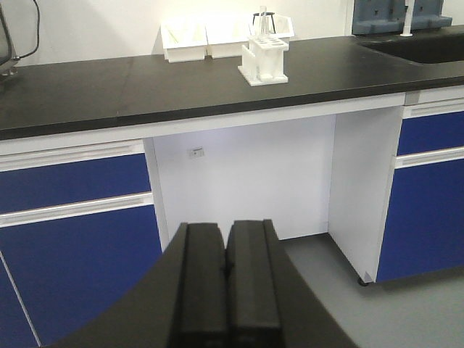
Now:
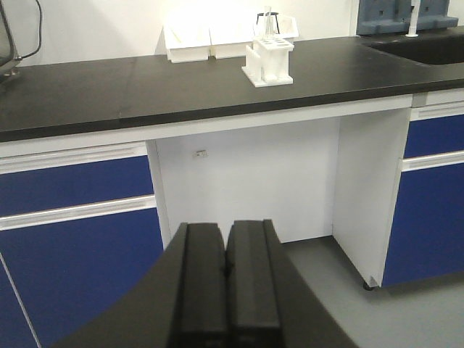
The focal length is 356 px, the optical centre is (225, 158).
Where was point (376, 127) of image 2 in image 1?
[370, 125]
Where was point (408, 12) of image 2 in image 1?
[402, 12]
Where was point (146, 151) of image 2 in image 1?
[143, 149]
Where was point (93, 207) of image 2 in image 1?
[91, 204]
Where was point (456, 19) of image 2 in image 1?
[450, 19]
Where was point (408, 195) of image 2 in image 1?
[402, 192]
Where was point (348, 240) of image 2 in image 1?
[343, 237]
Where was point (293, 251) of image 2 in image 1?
[290, 248]
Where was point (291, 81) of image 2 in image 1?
[286, 80]
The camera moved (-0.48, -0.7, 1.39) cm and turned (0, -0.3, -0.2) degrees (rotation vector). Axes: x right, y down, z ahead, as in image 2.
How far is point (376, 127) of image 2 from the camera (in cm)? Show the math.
Same point in image 1: (370, 125)
Lens distortion: small
With the camera's turn undone = (370, 125) rotated by (0, 0.3, 0.2) degrees = (372, 125)
Disparity in x = 372 - 376 = -4 px, too small to triangulate
Depth ~ 106.5 cm
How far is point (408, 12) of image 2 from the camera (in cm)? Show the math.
Same point in image 1: (402, 12)
Lens distortion: small
With the camera's turn undone = (402, 12) rotated by (0, 0.3, 0.2) degrees = (405, 12)
Disparity in x = 405 - 408 = -3 px, too small to triangulate
Depth ~ 150.8 cm
